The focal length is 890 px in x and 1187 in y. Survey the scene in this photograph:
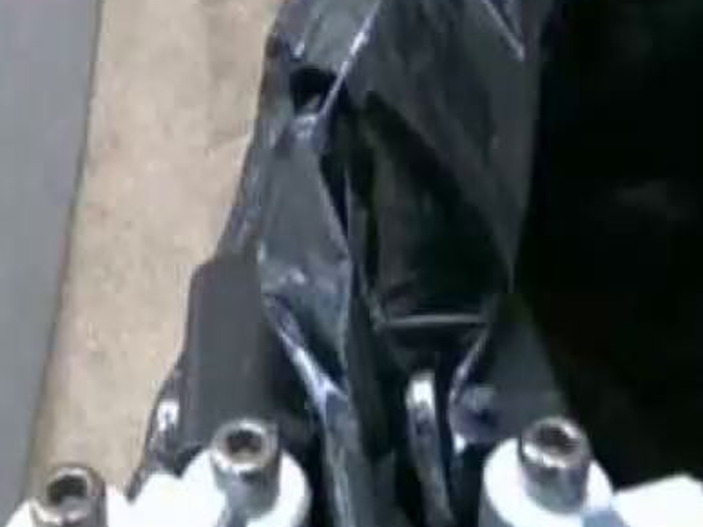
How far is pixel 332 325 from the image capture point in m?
0.104

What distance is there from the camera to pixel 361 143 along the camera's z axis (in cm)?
11.6

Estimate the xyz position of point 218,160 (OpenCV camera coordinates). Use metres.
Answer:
(-0.119, -0.069, 0.777)

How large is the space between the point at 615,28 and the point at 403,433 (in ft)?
0.345

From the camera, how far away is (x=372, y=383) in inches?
4.06

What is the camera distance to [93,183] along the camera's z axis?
0.821 meters

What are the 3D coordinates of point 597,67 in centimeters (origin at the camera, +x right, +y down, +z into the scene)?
(5.0, -3.0, 18.8)

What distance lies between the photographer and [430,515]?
99 millimetres

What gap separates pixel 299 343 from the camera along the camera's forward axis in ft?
0.340

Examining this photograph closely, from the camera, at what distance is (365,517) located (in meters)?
0.097

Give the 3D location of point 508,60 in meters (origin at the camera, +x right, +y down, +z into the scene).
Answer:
(0.021, -0.021, 0.123)

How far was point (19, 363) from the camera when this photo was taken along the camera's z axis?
0.656 metres

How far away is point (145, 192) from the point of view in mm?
790
